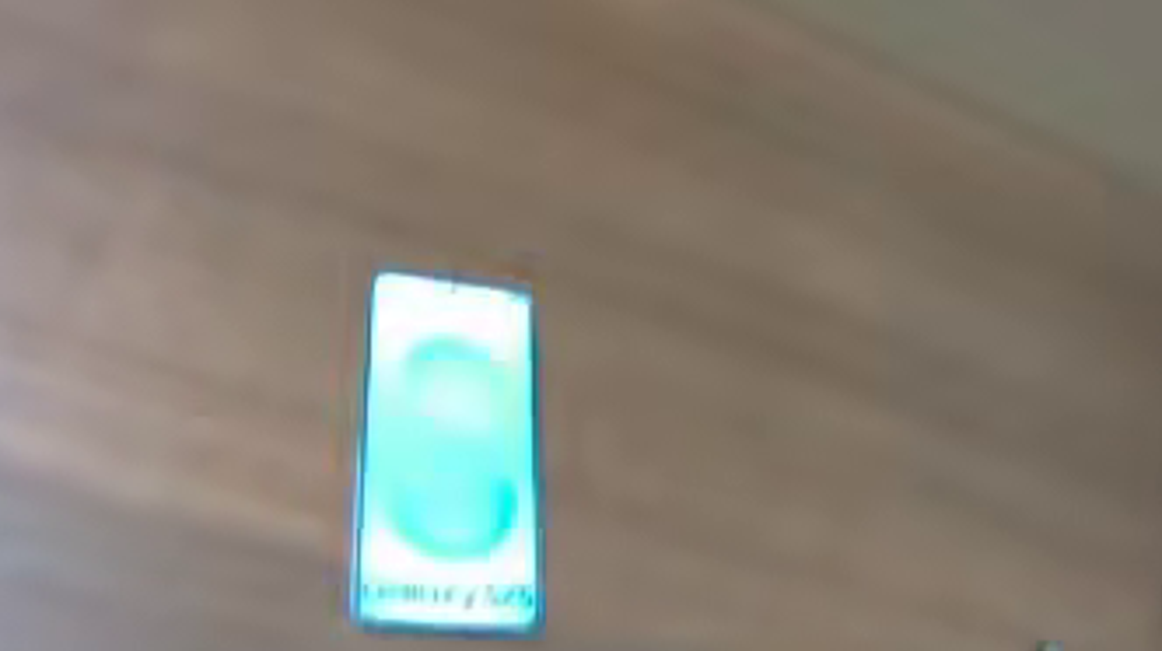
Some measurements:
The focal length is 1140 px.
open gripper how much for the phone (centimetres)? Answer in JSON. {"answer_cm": 7.0}
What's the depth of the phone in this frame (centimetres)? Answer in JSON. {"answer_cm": 42.0}
